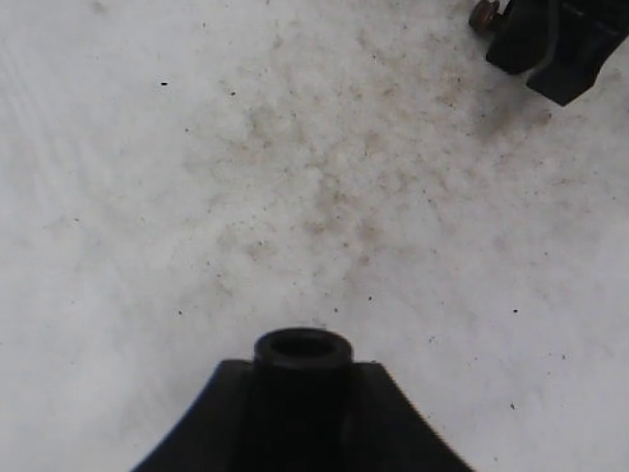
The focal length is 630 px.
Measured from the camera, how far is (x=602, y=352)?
12.59 inches

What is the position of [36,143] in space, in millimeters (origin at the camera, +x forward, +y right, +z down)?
(295, -132, -44)

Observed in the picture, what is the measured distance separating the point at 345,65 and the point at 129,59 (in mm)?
113

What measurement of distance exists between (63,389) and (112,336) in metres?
0.03

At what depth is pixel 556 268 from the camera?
329 millimetres

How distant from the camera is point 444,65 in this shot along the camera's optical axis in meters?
0.35

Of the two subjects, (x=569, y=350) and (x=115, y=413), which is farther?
(x=569, y=350)

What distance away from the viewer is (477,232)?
0.33 metres

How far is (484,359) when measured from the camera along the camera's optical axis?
30.7cm

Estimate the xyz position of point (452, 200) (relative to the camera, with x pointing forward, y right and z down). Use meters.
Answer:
(0.330, 0.071, -0.018)

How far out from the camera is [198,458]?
0.08 m

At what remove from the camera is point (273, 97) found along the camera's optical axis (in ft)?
1.07

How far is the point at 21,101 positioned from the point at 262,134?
0.385 feet

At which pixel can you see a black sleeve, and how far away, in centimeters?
(303, 450), 10.7 centimeters

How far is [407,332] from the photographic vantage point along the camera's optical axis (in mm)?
303

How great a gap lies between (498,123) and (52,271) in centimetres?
24.1

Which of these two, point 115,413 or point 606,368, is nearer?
point 115,413
